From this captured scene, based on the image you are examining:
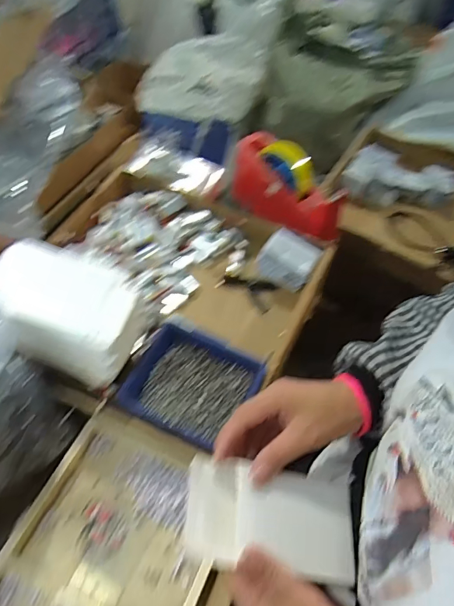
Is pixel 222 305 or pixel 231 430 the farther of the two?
pixel 222 305

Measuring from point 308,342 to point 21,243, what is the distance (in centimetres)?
88.2

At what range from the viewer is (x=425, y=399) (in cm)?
26.2

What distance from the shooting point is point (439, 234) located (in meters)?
0.911

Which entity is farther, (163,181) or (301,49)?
(301,49)

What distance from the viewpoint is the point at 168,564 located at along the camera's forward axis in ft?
1.461

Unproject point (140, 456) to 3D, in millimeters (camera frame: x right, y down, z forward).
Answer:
(-98, 175, 494)

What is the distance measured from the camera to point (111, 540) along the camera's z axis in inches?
17.86

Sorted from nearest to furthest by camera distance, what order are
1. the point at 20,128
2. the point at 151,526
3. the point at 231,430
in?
the point at 231,430
the point at 151,526
the point at 20,128

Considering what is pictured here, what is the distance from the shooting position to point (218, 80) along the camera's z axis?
4.664ft

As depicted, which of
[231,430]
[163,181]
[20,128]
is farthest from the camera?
[163,181]

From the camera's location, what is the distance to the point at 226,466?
13.17 inches

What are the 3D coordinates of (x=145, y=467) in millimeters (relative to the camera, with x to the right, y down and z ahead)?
(-93, 187, 491)

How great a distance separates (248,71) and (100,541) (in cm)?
133.2

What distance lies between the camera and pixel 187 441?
481 millimetres

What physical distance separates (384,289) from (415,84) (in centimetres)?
71.1

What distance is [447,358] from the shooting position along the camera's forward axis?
26.3 cm

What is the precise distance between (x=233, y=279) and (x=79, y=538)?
15.08 inches

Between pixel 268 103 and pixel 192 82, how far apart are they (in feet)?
0.828

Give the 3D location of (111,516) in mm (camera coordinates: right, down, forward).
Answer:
(-126, 233, 473)

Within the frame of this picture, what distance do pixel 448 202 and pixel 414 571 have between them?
0.900 metres

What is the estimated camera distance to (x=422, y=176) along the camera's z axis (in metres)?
0.966

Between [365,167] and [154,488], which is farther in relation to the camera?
[365,167]
